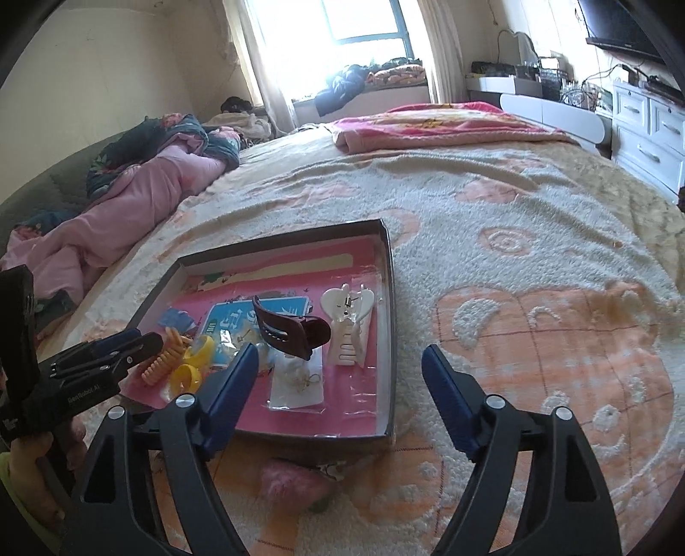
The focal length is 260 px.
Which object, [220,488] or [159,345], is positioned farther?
[159,345]

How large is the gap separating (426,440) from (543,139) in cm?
86.0

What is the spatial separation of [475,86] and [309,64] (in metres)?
1.793

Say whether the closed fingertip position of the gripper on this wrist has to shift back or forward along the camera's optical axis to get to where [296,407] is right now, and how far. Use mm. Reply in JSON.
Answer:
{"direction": "forward", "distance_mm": 29}

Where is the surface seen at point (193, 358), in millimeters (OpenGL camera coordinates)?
(-135, -72, -209)

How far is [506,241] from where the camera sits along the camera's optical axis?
25.1 cm

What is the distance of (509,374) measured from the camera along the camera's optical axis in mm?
146

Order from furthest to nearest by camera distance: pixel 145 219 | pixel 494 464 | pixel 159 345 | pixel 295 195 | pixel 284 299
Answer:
pixel 145 219
pixel 295 195
pixel 284 299
pixel 159 345
pixel 494 464

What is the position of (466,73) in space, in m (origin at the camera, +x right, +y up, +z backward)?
(1.312, 2.140, -1.830)

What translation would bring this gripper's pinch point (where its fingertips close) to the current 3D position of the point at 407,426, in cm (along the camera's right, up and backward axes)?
(4.2, -5.7, -1.6)

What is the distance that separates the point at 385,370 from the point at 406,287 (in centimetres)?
9.1

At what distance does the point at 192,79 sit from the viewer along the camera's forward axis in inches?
74.87

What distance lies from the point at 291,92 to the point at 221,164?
192.0 centimetres

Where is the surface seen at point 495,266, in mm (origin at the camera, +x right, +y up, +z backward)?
(154, 14, -228)

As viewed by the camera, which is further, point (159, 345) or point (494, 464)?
point (159, 345)

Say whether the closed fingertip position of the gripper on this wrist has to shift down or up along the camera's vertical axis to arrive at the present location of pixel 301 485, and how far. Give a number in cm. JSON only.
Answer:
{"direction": "down", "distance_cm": 7.3}

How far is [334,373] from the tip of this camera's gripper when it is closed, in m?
0.068

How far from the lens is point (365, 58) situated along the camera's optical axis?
7.156 feet

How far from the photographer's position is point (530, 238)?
0.242 metres

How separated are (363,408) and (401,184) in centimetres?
38.7

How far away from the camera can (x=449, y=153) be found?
488 mm

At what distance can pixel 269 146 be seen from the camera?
129.3 cm

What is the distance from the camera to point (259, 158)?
1056 millimetres

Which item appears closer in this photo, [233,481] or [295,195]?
[233,481]

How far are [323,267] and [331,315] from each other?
117 millimetres

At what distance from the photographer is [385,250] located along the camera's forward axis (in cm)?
26.2

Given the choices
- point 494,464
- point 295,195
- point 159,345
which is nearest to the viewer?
point 494,464
